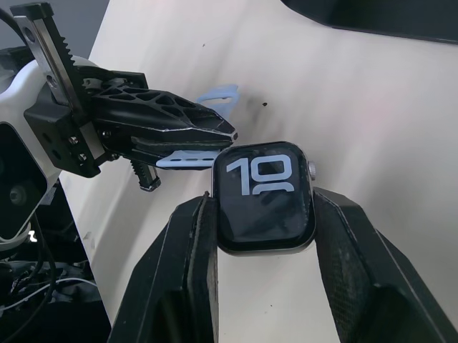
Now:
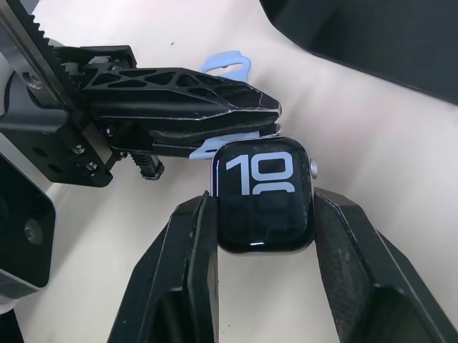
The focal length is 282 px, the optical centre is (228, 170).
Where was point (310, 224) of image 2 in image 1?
on the gripper
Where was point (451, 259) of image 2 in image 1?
out of view
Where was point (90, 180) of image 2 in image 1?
moved
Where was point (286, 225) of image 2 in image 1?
moved
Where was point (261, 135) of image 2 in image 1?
moved
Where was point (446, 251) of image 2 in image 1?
out of view
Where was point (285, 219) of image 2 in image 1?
moved
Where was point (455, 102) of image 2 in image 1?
out of view
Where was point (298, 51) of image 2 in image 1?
[318, 28]
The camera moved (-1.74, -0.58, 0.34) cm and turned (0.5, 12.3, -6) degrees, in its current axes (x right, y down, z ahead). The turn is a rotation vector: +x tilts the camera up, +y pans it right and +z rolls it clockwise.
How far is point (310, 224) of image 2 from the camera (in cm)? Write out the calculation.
In image 1: it moves with the camera, so can't triangulate
Depth by eye ≈ 8.9 cm
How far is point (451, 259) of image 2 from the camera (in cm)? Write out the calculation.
In image 1: out of view, so can't triangulate
Depth by eye ≈ 10.4 cm
